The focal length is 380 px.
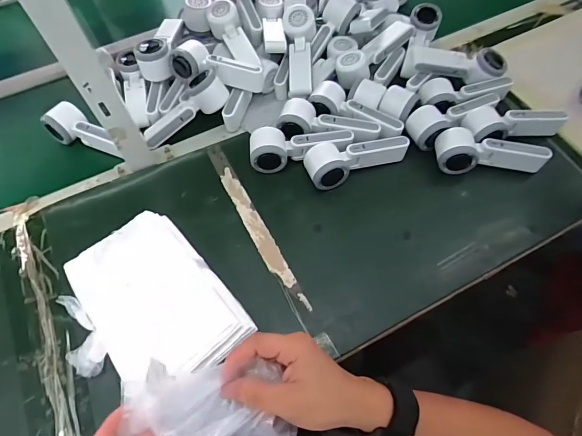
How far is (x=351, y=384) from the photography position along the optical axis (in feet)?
1.143

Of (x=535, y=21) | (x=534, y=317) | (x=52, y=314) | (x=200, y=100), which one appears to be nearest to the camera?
(x=52, y=314)

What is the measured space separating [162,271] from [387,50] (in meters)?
0.541

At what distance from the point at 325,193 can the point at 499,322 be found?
0.871m

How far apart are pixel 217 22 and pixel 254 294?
1.646 ft

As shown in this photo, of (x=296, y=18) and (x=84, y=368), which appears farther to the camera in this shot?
(x=296, y=18)

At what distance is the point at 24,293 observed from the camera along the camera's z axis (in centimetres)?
53.6

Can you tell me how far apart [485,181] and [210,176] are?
1.440 ft

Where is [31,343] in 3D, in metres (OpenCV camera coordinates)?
(-0.343, 0.166, 0.500)

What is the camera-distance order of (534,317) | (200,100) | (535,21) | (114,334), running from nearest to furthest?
(114,334) → (200,100) → (535,21) → (534,317)

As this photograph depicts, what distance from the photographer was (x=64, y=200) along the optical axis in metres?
0.598

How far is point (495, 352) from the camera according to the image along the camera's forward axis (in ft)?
3.645

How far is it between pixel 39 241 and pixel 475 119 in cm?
69.3

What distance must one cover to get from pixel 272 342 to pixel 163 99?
51.5 cm

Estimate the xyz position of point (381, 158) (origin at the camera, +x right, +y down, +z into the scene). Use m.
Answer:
(0.147, -0.097, 0.617)

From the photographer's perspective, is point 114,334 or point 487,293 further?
point 487,293

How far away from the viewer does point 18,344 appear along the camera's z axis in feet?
1.645

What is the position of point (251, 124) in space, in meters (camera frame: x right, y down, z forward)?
(-0.070, -0.166, 0.673)

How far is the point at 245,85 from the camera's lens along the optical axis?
2.149 ft

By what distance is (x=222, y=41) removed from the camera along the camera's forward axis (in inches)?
27.73

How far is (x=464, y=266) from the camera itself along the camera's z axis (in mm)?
520

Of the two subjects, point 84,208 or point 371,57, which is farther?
point 371,57

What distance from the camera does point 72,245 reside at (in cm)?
55.8
